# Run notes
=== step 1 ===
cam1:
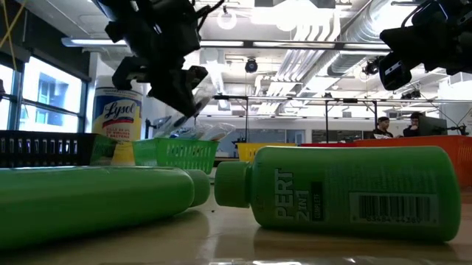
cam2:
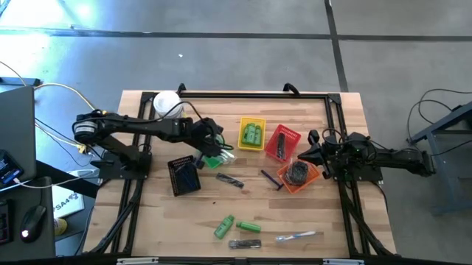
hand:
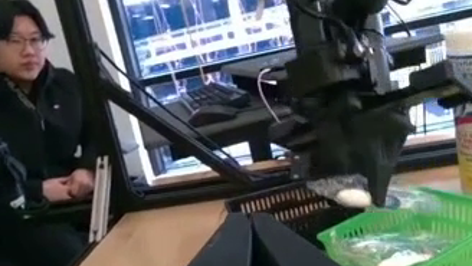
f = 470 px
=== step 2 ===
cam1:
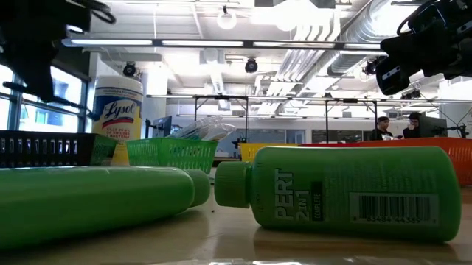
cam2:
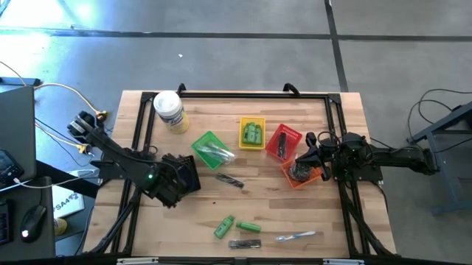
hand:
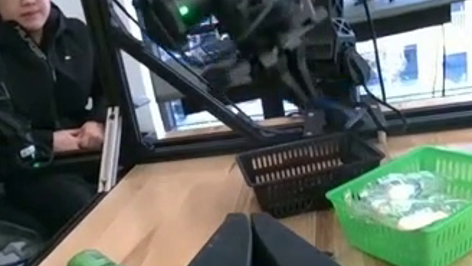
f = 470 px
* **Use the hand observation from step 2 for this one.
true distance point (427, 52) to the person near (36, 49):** 2.7 m
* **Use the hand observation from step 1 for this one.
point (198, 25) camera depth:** 3.6 m
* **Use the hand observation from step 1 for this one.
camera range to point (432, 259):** 0.4 m
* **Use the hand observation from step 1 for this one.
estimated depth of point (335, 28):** 0.4 m
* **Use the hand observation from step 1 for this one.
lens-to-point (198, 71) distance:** 3.6 m
